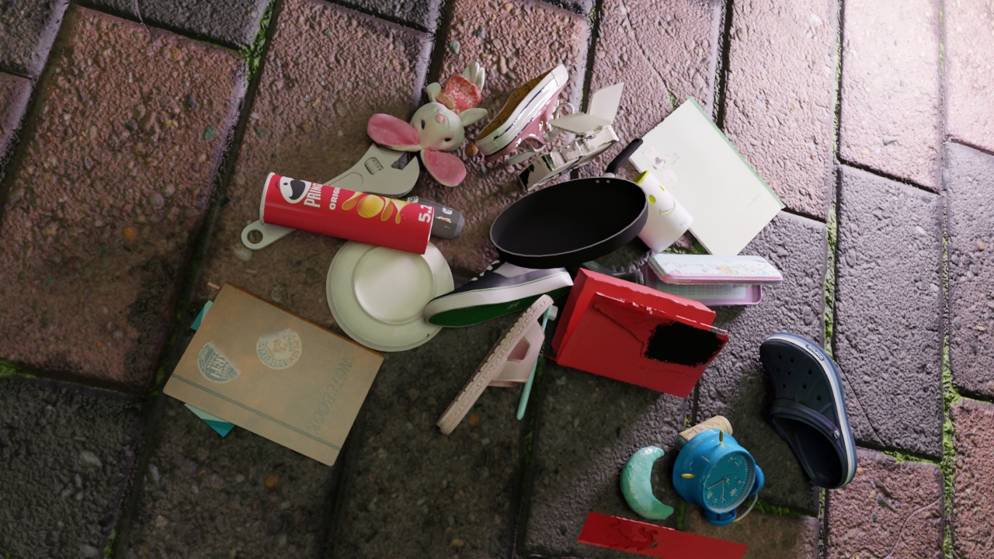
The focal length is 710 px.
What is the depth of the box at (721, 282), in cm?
112.4
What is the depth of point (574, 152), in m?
1.01
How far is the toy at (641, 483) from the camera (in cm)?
104.1
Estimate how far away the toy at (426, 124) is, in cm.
105.2
